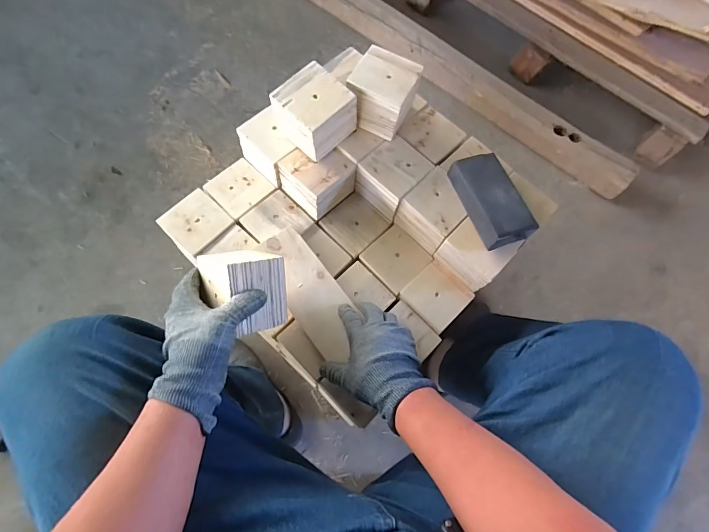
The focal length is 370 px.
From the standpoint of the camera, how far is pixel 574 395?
40.1cm

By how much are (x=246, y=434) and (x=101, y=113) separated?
1.07 m

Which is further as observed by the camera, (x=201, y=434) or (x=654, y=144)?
(x=654, y=144)

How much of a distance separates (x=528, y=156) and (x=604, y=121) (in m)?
0.31

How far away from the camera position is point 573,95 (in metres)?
1.18

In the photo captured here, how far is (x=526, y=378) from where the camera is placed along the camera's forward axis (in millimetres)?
454

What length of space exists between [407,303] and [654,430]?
33.1cm

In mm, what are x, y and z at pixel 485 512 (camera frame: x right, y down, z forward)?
(116, 219, 329)

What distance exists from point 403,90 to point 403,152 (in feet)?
0.30

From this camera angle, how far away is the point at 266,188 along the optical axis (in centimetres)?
64.9

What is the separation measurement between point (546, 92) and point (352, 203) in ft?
3.23

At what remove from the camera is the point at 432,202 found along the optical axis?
578 mm

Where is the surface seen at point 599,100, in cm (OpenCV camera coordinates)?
(73.8, -49.8, 111.6)

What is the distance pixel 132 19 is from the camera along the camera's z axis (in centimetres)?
120.4

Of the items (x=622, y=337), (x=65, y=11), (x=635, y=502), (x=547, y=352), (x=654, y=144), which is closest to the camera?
(x=635, y=502)

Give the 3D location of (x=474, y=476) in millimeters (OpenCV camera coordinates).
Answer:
(111, 195, 343)

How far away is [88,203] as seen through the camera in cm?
94.1

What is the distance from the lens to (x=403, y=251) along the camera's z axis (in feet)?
2.04

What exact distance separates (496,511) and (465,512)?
0.03 m

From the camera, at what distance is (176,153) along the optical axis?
1.01m

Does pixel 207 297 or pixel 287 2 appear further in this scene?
pixel 287 2

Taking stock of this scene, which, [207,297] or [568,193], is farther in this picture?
[568,193]

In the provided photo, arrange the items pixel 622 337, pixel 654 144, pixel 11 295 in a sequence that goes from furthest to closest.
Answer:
1. pixel 654 144
2. pixel 11 295
3. pixel 622 337
